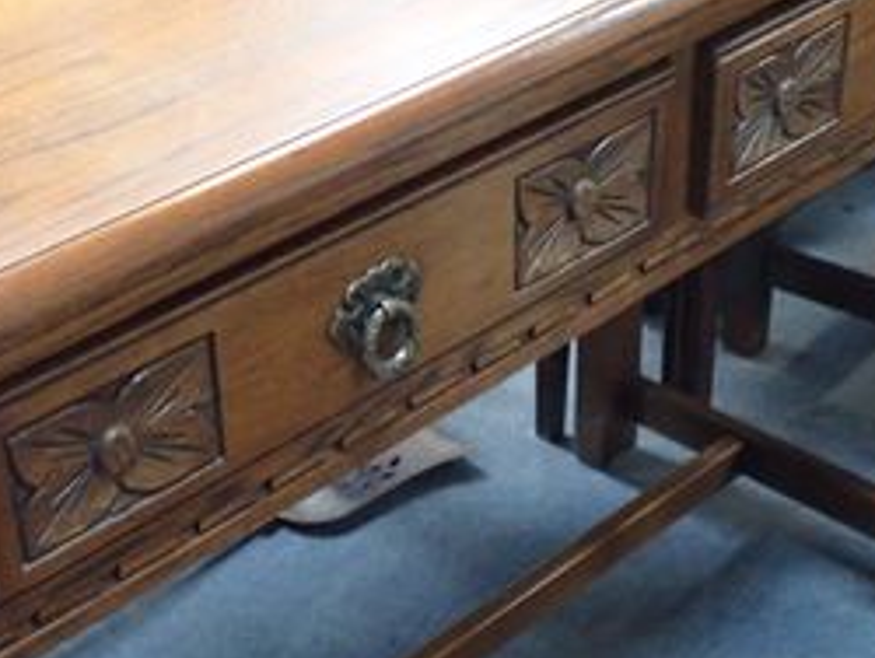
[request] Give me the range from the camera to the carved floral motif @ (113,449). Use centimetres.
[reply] About 136.2 cm
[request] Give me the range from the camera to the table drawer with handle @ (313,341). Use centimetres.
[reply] About 143.1 cm
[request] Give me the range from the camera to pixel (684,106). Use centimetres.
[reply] About 160.3 cm
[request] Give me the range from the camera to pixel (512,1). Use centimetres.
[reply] About 145.1 cm
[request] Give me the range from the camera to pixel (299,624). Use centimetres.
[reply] About 243.4 cm
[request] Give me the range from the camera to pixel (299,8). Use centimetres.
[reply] About 145.3 cm
